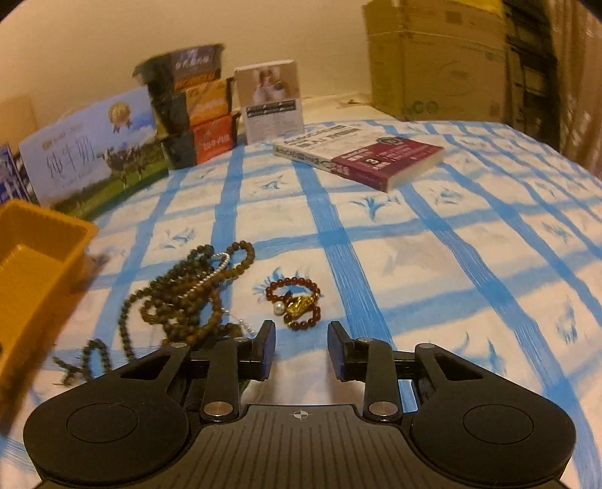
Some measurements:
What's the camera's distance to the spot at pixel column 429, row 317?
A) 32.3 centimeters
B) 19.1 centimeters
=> B
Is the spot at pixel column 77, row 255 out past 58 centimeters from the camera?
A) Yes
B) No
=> B
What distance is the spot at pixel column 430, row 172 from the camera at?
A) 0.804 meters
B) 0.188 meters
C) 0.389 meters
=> C
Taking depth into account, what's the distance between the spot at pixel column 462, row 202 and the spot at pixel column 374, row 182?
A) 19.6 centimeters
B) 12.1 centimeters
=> B
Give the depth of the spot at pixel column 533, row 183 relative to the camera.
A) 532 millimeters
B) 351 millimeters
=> B
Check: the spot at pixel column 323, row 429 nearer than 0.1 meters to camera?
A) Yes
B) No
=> A
